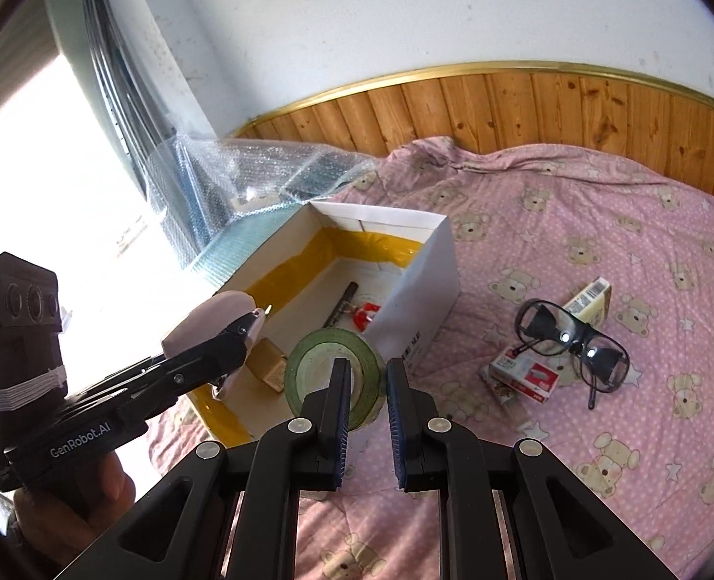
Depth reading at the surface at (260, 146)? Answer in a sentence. The range from the camera to the surface at (260, 146) is 74.9 centimetres.
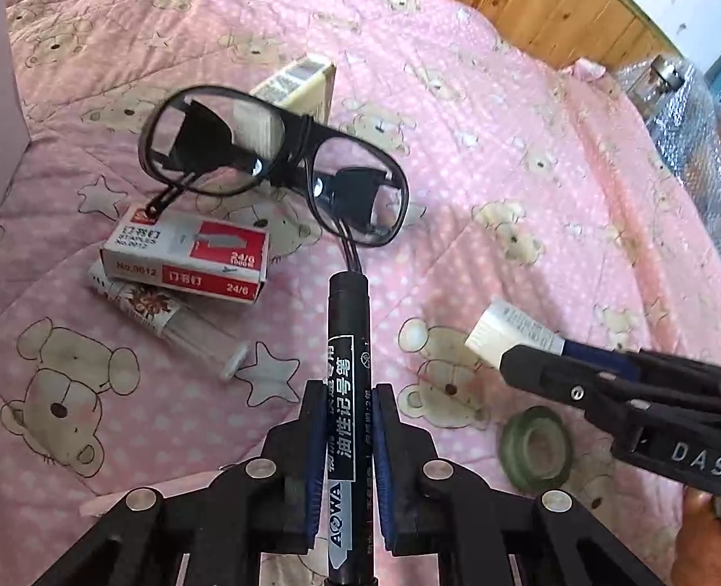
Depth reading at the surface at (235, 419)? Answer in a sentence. The range from the camera to the surface at (235, 419) is 14.3 centimetres.
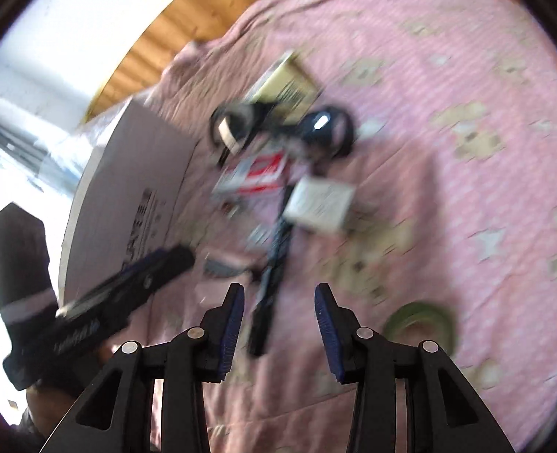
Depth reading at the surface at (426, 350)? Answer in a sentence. The range from the camera to the surface at (426, 350) is 6.1 centimetres.
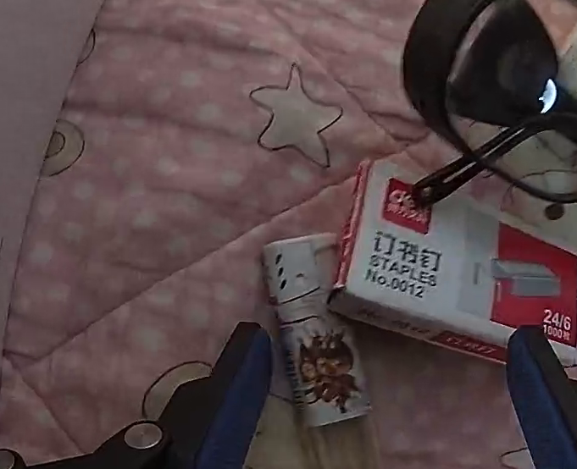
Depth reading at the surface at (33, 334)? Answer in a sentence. The range from the camera to the surface at (33, 334) is 12.2 centimetres.
